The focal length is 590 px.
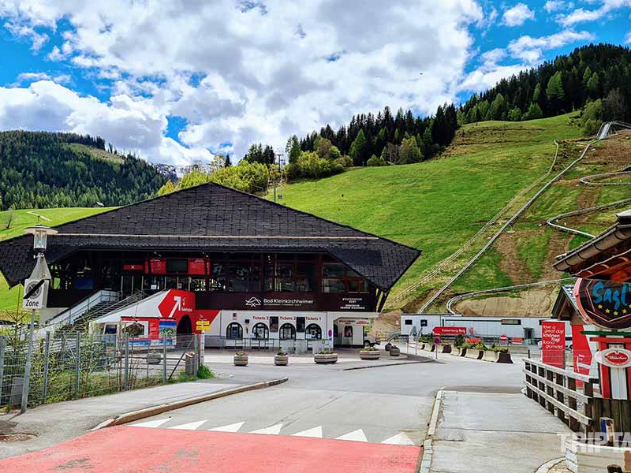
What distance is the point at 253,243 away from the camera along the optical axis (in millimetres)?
51885

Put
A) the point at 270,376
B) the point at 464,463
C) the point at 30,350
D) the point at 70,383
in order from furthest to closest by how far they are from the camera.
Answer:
1. the point at 270,376
2. the point at 70,383
3. the point at 30,350
4. the point at 464,463

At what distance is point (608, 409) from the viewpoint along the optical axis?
9171 mm

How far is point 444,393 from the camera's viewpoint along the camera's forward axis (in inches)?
801

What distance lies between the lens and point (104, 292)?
50.7m

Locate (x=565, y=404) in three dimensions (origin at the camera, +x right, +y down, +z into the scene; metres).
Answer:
(5.54, 3.71, 13.10)

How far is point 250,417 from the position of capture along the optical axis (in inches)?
557

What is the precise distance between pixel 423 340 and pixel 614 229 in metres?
52.7

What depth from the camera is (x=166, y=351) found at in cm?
2120

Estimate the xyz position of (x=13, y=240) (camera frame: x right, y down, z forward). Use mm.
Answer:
(-26985, 322, 52989)

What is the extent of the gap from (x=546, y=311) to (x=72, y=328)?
159ft

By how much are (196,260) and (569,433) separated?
4459cm

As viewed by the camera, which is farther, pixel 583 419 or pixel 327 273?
pixel 327 273

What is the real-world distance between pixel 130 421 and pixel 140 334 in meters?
32.5

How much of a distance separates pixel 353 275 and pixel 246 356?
2178 cm

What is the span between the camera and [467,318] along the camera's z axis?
187 ft

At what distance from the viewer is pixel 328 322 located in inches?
2021

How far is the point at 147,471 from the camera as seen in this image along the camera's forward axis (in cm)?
866

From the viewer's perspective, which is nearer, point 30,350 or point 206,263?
point 30,350

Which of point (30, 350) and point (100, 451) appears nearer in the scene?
point (100, 451)

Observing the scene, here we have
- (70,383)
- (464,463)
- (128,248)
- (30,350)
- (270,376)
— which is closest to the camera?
(464,463)

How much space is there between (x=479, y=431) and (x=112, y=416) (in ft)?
26.0

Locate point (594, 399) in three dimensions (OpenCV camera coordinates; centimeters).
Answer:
(454, 265, 962)
